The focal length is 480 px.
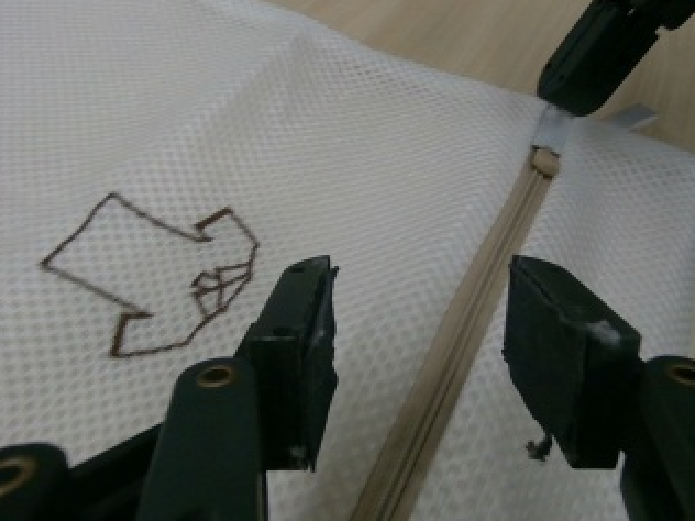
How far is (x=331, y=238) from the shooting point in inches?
6.91

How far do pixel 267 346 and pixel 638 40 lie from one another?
179mm

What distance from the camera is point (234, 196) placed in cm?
18.4

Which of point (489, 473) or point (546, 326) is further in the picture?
point (489, 473)

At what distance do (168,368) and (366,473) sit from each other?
0.216 feet

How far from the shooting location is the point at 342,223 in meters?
0.180

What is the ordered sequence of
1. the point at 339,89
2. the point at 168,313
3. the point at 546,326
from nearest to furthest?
the point at 546,326
the point at 168,313
the point at 339,89

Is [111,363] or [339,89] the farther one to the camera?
[339,89]

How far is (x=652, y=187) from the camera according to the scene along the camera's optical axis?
0.188 metres

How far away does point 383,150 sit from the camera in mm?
202

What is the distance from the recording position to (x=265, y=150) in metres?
0.198

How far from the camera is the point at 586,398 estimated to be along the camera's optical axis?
70mm

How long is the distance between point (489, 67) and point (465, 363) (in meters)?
0.168

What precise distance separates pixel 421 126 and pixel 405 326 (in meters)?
0.099

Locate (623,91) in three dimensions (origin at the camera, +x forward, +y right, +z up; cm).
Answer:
(23.4, 14.2, 8.7)

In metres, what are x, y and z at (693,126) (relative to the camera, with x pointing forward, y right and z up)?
(0.222, 0.171, 0.066)

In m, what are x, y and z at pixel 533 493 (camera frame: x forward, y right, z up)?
(0.128, 0.051, -0.065)

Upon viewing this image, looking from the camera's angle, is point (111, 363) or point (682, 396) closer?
point (682, 396)

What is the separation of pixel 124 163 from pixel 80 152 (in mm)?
21

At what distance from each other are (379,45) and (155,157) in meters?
0.131

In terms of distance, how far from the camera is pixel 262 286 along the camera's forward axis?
0.534 feet

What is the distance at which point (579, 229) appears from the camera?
0.176 meters

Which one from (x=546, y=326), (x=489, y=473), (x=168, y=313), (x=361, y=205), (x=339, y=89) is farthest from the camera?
(x=339, y=89)
